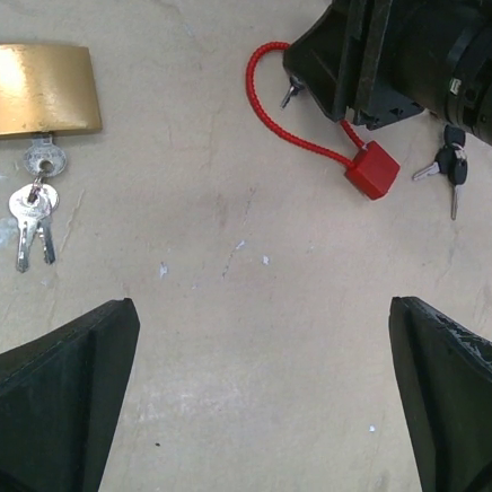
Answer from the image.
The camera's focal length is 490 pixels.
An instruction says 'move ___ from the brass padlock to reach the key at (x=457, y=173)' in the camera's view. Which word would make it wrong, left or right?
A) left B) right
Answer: A)
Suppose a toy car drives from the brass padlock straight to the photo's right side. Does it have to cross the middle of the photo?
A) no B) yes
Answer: B)
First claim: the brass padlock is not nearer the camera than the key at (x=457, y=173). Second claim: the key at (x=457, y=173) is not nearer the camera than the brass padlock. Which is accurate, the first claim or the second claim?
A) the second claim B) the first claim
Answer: A)
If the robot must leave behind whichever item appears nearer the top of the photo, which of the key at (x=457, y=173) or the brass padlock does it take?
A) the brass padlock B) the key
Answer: B)
